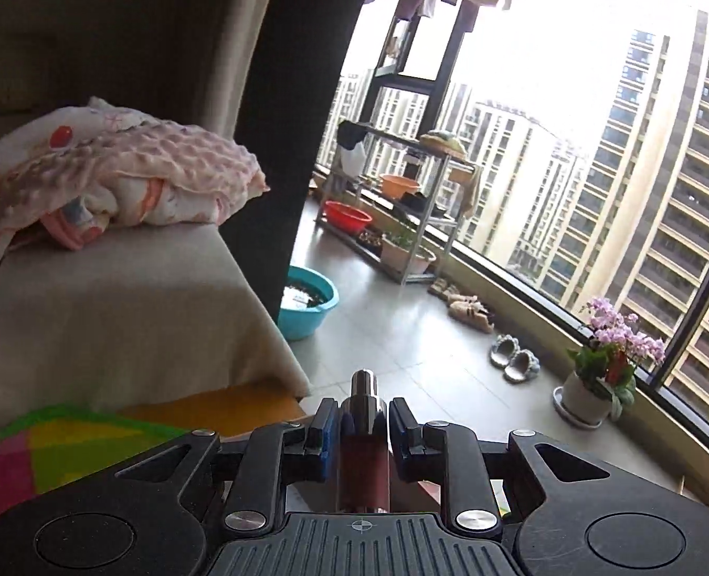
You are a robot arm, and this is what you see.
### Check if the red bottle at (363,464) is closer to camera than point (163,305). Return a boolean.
true

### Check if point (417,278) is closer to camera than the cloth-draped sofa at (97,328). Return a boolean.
false

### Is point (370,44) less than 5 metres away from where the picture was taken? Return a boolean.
true

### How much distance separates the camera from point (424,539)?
5.4 centimetres

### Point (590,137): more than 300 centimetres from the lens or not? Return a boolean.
false

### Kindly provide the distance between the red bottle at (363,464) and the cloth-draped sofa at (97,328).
27.0 centimetres

